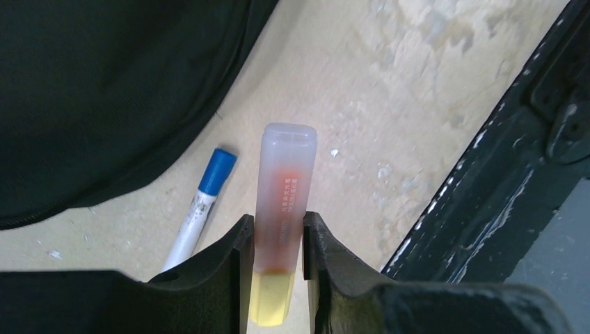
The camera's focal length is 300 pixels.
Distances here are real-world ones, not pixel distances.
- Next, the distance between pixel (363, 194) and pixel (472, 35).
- 154mm
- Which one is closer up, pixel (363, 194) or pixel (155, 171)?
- Pixel (155, 171)
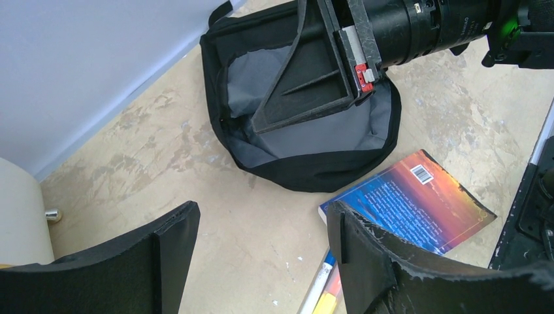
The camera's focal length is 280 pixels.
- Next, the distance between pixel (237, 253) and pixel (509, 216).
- 430mm
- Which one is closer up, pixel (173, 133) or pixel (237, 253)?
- Pixel (237, 253)
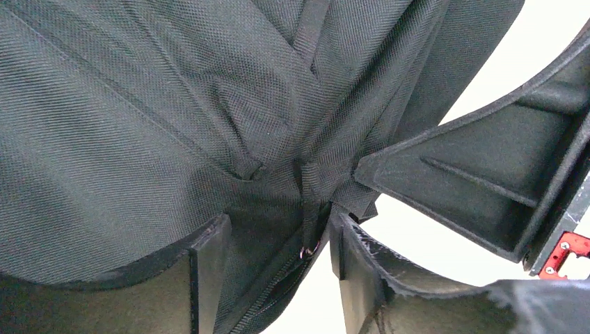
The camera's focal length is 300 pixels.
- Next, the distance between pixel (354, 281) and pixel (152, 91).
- 110mm
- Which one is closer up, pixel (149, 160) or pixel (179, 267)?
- Pixel (179, 267)
